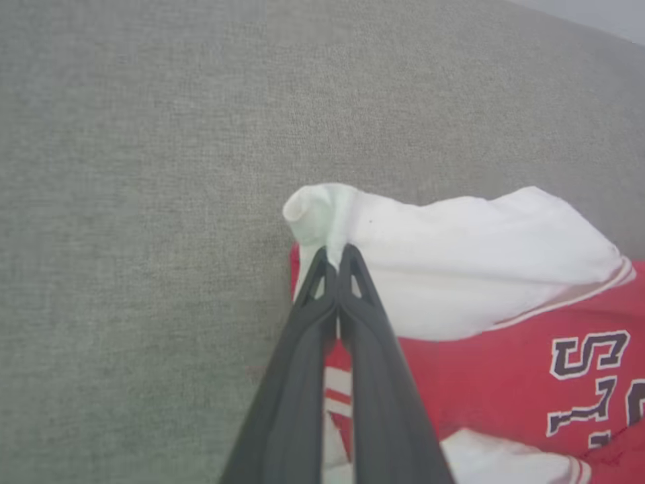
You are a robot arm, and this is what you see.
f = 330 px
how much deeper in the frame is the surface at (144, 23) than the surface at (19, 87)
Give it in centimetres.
The surface at (144, 23) is farther by 3.2 cm.
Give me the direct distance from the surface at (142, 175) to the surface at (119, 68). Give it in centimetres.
Roughly 7.3 cm.
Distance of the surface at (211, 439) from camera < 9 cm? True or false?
false
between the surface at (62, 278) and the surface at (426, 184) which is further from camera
The surface at (426, 184) is farther.
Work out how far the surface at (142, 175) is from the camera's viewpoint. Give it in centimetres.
About 17.2 cm.
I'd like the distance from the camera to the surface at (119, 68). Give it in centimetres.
19.2 cm.
